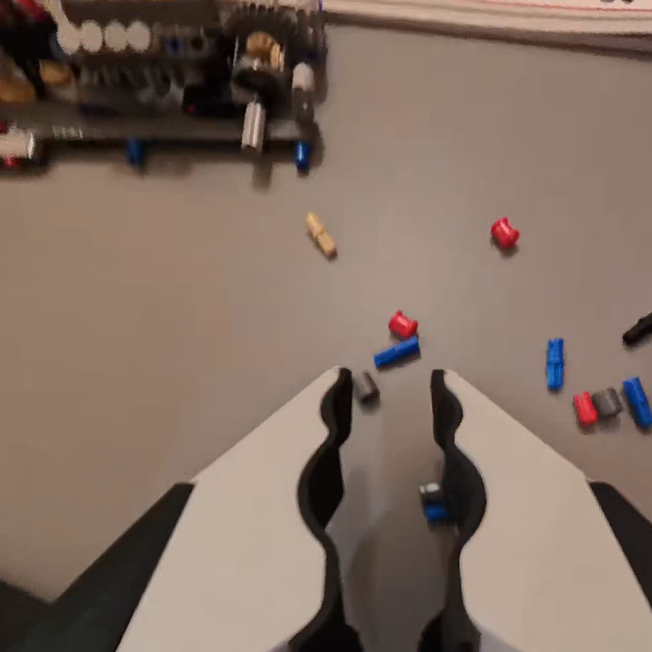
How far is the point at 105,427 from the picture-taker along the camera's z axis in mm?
193

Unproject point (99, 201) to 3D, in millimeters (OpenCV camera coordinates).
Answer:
(-82, -43, 236)

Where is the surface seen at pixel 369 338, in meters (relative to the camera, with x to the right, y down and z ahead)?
(0.017, 0.006, 0.189)

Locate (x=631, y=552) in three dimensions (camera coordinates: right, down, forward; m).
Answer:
(0.045, 0.033, 0.070)

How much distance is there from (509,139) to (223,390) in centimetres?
14.0

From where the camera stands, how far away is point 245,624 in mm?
67

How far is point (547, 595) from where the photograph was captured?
6.5 cm

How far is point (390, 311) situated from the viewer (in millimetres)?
192

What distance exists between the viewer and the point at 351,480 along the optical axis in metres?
0.168

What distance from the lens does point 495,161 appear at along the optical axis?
0.692ft

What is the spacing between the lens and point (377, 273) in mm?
200

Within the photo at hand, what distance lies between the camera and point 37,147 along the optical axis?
0.244 m

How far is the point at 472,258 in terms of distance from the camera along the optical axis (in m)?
0.195
